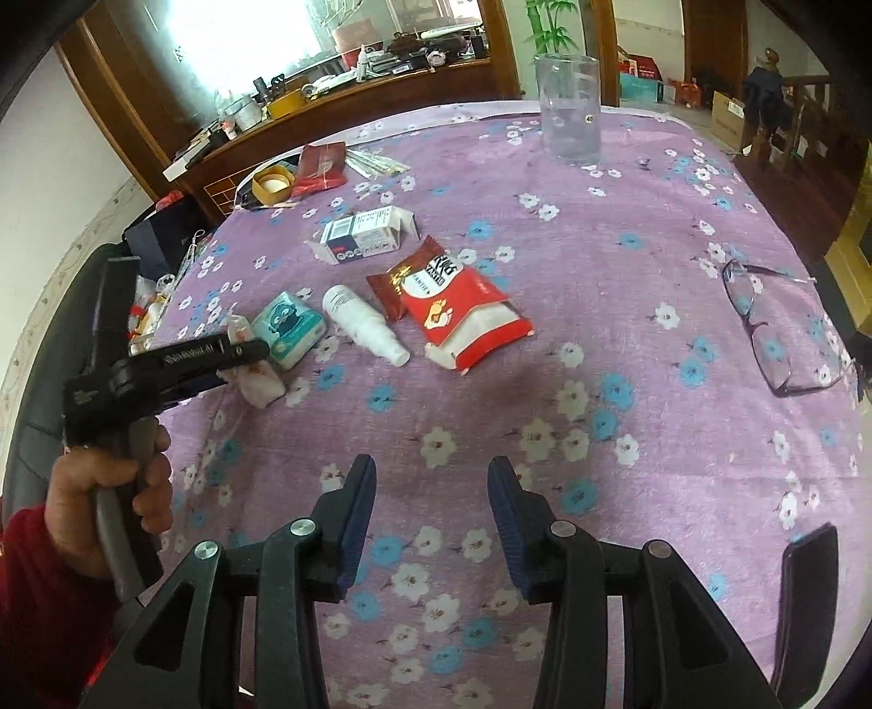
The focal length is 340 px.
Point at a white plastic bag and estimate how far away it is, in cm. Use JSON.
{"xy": [259, 382], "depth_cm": 25.0}
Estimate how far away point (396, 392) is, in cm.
24.2
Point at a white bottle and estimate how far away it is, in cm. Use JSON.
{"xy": [346, 308], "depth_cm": 25.6}
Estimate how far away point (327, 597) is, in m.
0.065
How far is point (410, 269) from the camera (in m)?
0.266
